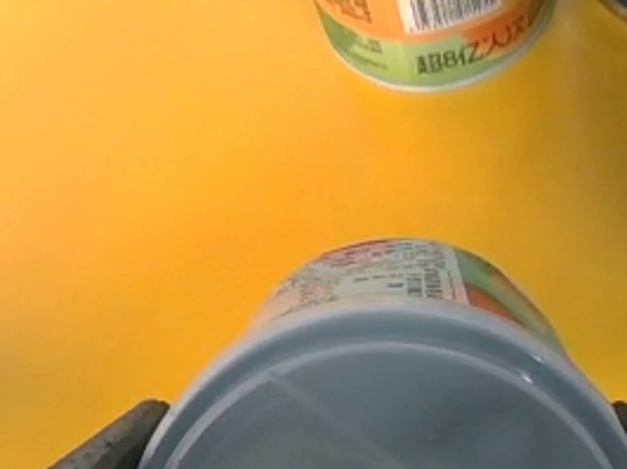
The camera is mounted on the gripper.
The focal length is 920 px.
- closer to viewer the spot at pixel column 126, row 222 vs the spot at pixel column 571, row 427: The spot at pixel column 571, row 427
- more distant: the spot at pixel column 227, row 434 or the spot at pixel column 67, row 319: The spot at pixel column 67, row 319
- the spot at pixel column 573, row 133 → the spot at pixel column 482, row 246 length: 4.4cm
